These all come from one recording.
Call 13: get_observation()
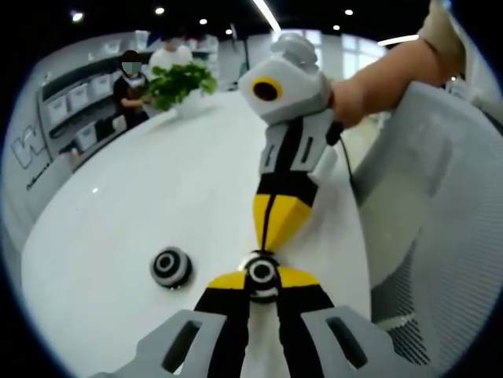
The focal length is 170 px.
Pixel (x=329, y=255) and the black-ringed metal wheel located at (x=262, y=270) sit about 70 mm from each other.
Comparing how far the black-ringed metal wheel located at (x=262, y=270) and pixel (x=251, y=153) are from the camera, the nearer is the black-ringed metal wheel located at (x=262, y=270).
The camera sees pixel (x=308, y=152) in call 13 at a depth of 129 mm.
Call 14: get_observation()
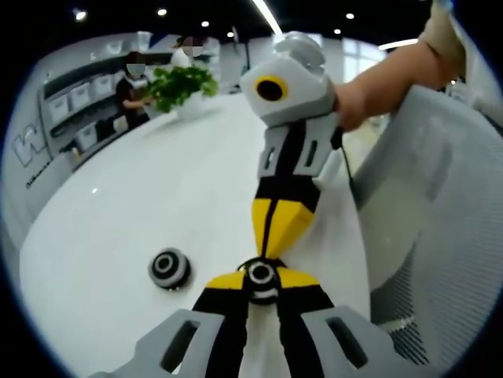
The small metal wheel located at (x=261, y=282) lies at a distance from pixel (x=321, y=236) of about 87 mm.
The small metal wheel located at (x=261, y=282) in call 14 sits 115 mm from the camera.
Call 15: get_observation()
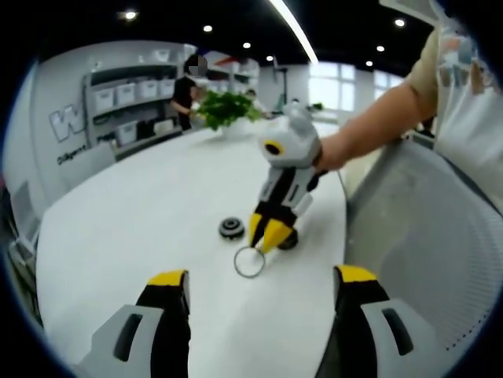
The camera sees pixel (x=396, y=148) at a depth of 237 mm.
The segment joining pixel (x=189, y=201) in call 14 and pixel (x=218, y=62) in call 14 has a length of 4713 mm.
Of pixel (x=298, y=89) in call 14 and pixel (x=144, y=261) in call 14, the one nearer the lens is pixel (x=298, y=89) in call 14.
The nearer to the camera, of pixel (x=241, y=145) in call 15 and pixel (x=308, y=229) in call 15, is pixel (x=308, y=229) in call 15.
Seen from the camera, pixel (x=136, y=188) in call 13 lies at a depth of 268 mm.
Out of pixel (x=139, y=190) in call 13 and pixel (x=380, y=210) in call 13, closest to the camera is pixel (x=380, y=210) in call 13.
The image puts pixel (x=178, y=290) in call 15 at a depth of 77 mm.
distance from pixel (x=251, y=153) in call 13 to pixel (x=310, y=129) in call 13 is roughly 191 mm
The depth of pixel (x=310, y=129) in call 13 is 135 mm.
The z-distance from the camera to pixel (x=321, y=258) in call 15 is 226 mm.
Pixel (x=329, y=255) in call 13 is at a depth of 146 mm.
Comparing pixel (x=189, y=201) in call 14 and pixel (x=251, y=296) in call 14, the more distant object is pixel (x=189, y=201) in call 14.
